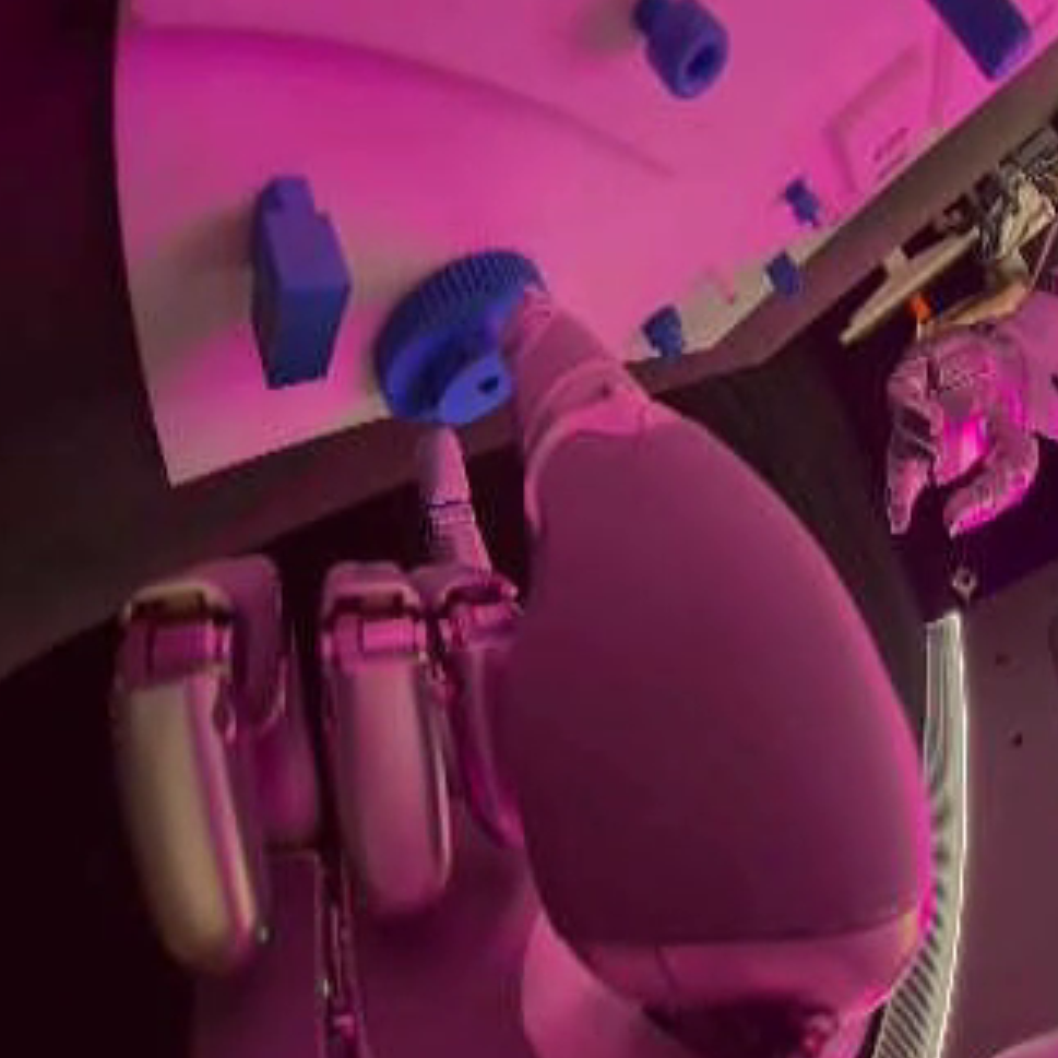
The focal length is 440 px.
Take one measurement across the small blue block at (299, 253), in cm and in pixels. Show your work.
True size ≈ 3.1 cm
Endpoints: (299, 178), (299, 384)
Apparent size = 384 - 178 = 206 px
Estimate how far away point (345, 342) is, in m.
0.109
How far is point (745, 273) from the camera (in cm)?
25.2
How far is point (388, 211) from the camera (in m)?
0.082
